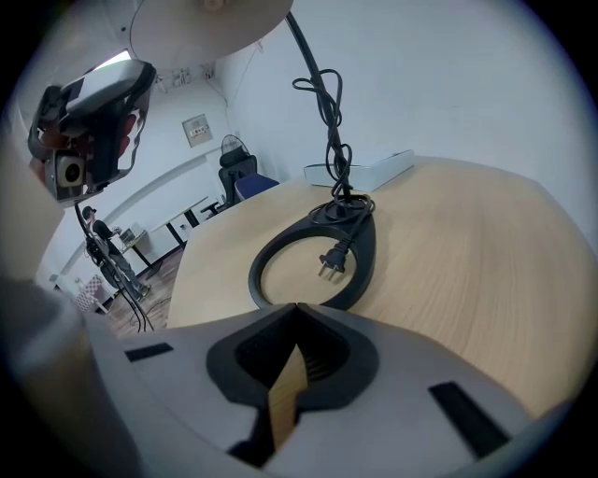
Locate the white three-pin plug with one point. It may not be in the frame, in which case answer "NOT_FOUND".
NOT_FOUND
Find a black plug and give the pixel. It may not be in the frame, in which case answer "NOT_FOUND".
329,265
